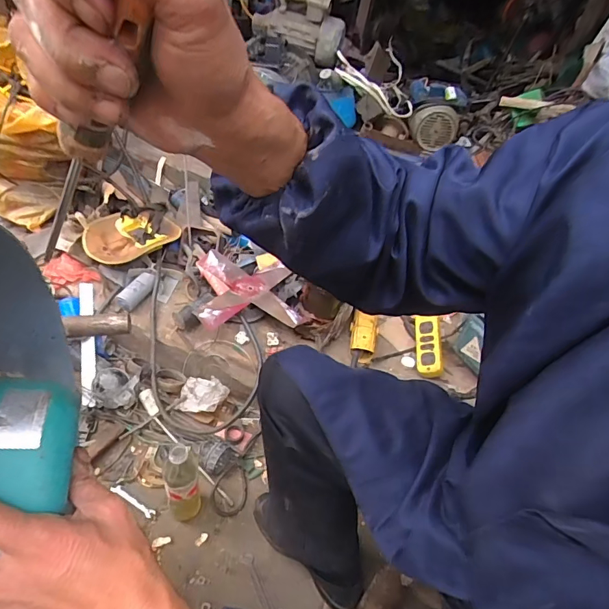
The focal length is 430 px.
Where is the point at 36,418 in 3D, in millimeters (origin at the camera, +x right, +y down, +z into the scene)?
(-193, 82, 307)

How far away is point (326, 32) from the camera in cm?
162.8

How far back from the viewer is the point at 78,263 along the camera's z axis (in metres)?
1.187

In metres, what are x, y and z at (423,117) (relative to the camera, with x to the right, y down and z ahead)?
(0.425, -0.668, 1.521)

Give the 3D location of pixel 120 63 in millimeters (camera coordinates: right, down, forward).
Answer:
(-77, -101, 178)

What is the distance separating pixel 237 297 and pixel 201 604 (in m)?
0.632

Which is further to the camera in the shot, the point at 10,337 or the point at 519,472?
the point at 10,337

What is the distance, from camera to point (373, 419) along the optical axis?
55.3 cm

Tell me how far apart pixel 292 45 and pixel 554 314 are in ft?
5.725

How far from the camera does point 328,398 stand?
562 mm

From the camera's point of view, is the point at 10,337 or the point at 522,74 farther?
the point at 522,74

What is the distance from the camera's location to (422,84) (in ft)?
5.399

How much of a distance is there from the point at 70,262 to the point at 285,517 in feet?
2.965

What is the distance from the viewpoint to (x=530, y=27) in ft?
7.181

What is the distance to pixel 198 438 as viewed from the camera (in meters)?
1.013

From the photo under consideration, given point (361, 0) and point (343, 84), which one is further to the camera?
point (361, 0)

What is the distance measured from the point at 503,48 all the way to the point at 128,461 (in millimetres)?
2538

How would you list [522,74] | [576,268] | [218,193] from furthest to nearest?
1. [522,74]
2. [218,193]
3. [576,268]

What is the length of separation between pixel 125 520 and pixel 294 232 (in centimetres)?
24.4

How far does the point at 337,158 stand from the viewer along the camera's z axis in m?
0.269

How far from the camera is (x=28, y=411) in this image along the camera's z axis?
0.308 m

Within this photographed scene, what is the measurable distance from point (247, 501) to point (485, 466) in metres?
0.730

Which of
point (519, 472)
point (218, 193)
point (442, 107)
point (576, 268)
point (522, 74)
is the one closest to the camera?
point (576, 268)
